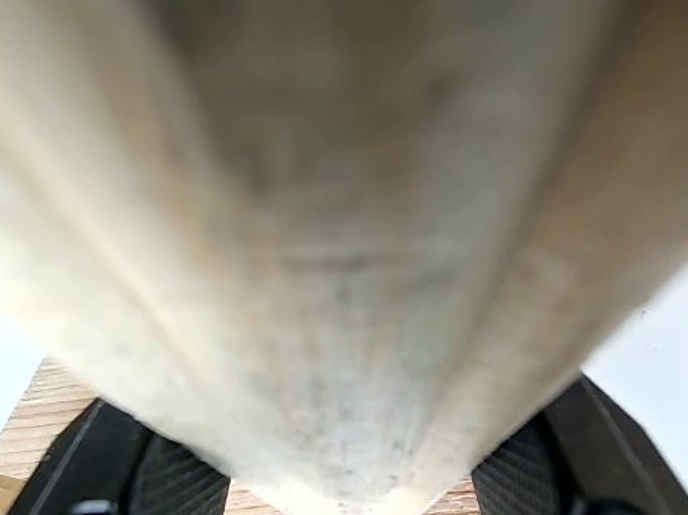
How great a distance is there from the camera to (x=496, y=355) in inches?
2.32

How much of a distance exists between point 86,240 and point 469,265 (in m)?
0.042

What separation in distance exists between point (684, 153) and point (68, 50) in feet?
0.188

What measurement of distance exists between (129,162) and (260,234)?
0.046ft

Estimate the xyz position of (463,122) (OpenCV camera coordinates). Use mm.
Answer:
(11, -12, 41)

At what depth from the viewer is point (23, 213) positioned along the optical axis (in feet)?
0.151

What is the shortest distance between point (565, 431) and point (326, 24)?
0.057 meters

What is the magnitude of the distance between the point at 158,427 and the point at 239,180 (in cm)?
4.2

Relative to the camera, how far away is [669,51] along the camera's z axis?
0.131 feet

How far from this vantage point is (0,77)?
4.0 centimetres

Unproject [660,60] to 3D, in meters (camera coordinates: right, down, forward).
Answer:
(0.027, -0.017, 0.040)

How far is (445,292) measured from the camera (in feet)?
0.171

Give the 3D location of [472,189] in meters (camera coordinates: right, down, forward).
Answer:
(0.013, -0.007, 0.045)

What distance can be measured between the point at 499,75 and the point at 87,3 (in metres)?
0.036

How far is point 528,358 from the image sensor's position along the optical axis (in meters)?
0.059

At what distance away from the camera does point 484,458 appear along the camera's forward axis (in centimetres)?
7.8

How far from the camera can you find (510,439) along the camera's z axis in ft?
0.230

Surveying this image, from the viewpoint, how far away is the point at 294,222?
4.6 centimetres
